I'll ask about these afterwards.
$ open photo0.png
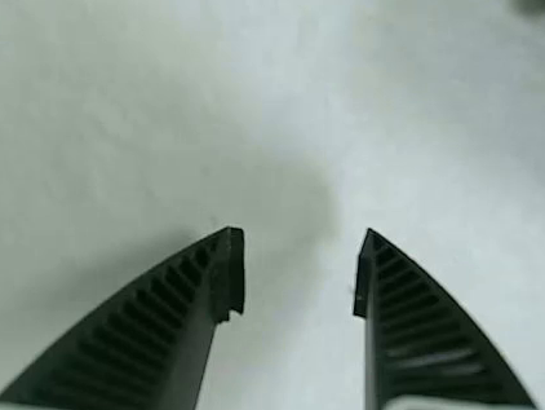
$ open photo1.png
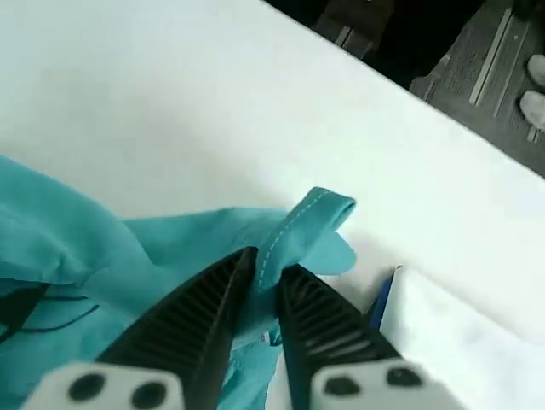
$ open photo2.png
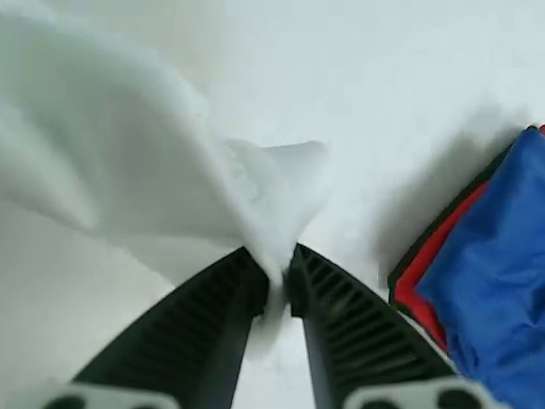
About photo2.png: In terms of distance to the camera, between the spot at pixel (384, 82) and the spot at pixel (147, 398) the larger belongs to the spot at pixel (384, 82).
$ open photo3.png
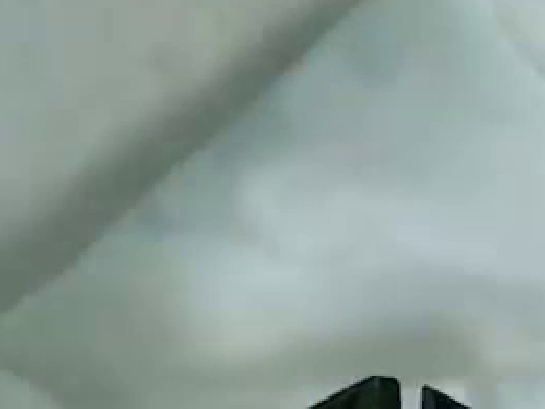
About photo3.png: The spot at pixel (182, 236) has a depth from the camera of 8.0in.
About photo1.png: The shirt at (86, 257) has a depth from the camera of 8.3in.
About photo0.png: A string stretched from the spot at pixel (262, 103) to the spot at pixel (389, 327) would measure 2.3in.
